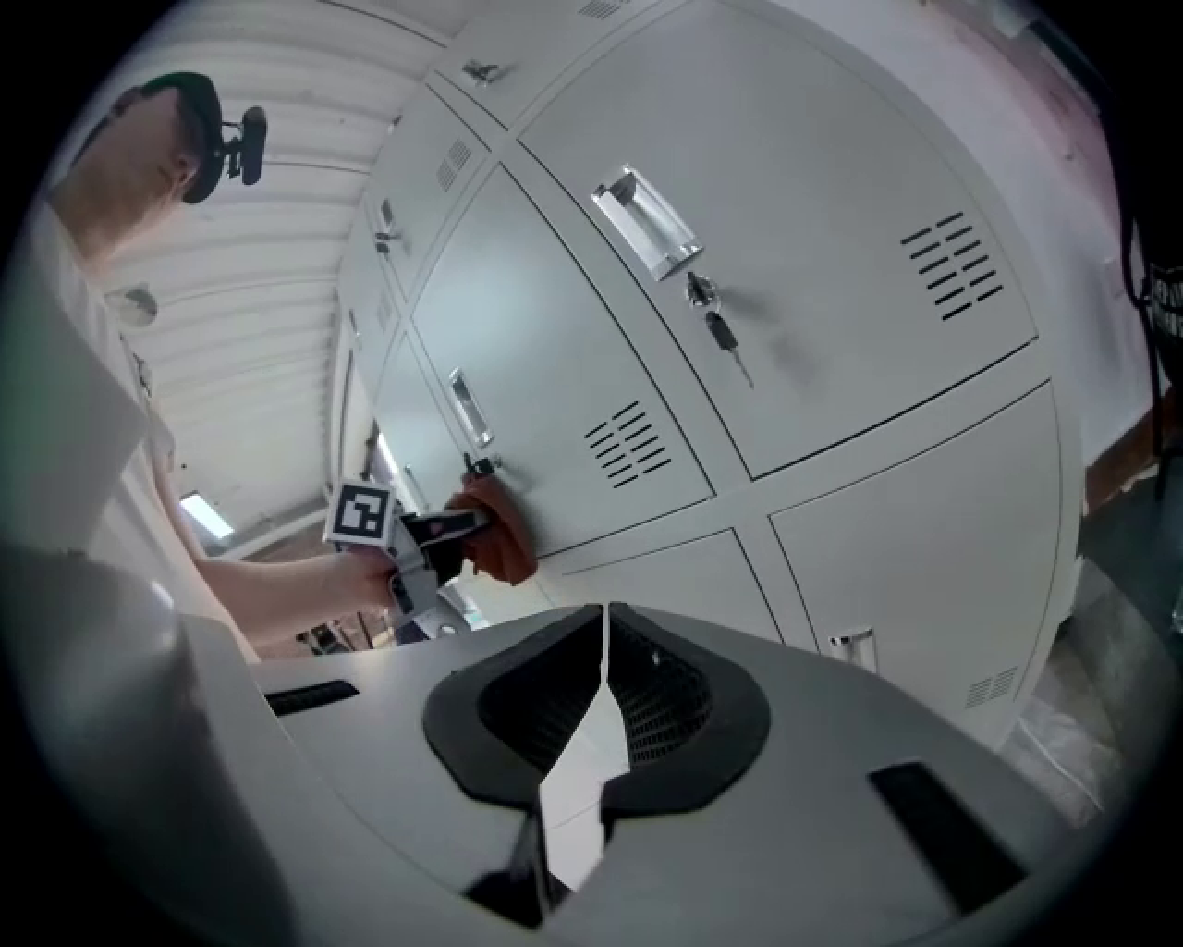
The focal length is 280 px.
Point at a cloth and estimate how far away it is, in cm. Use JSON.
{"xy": [500, 550], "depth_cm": 34.4}
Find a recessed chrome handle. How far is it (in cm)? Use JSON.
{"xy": [477, 430], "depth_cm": 34.2}
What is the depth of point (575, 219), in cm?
19.5
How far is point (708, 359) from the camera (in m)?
0.185
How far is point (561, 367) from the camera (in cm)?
25.2
